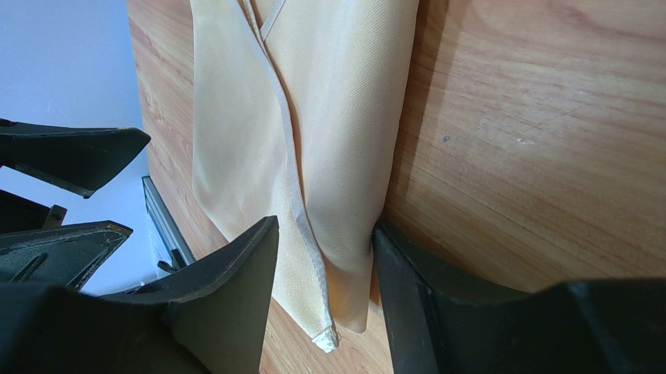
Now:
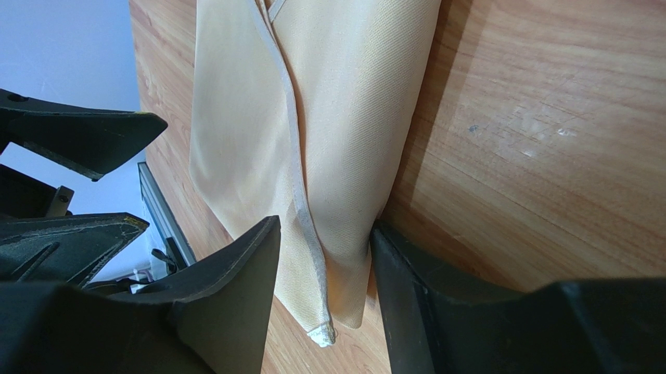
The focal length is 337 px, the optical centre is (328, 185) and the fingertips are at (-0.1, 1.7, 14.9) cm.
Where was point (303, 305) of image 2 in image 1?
[307, 312]
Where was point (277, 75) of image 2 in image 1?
[271, 90]
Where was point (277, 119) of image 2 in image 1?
[273, 130]
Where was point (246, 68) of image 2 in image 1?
[241, 86]
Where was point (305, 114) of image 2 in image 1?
[299, 124]
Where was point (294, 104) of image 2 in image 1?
[289, 116]
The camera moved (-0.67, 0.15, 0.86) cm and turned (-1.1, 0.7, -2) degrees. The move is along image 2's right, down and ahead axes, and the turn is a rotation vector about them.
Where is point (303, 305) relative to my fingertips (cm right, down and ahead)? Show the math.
Same point in image 1: (307, 312)
Lens distortion: small
Corrected for the turn = (307, 312) rotated by (1.1, -0.7, 2) degrees = (299, 304)
Shift in x = 299 − 303 = -4 px, too small to triangulate
Depth ≈ 15.6 cm
Right of the camera = (x − centre x) × depth ÷ focal length = (303 − 328) × 15.6 ÷ 337 = -1.2 cm
Down from the camera = (y − centre y) × depth ÷ focal length = (305 − 185) × 15.6 ÷ 337 = 5.6 cm
Offset = (right, down, depth) − fingertips = (-1.2, 5.6, 15.6) − (-0.1, 1.7, 14.9) = (-1.1, 3.9, 0.7) cm
Between the fingers? no
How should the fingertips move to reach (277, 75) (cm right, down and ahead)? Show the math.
Same point in image 1: (271, 90)
Lens distortion: small
Corrected for the turn = (271, 90) rotated by (1.1, -0.7, 2) degrees = (270, 81)
Shift in x = 270 − 277 = -7 px, too small to triangulate
Depth ≈ 17.7 cm
Right of the camera = (x − centre x) × depth ÷ focal length = (277 − 328) × 17.7 ÷ 337 = -2.7 cm
Down from the camera = (y − centre y) × depth ÷ focal length = (75 − 185) × 17.7 ÷ 337 = -5.8 cm
Offset = (right, down, depth) − fingertips = (-2.7, -5.8, 17.7) − (-0.1, 1.7, 14.9) = (-2.6, -7.5, 2.8) cm
Between the fingers? no
